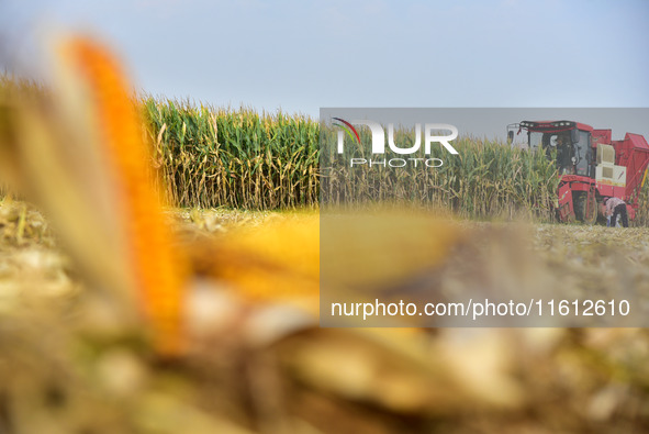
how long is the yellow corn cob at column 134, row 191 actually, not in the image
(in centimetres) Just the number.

17.0

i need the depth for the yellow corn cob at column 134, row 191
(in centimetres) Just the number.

34.7

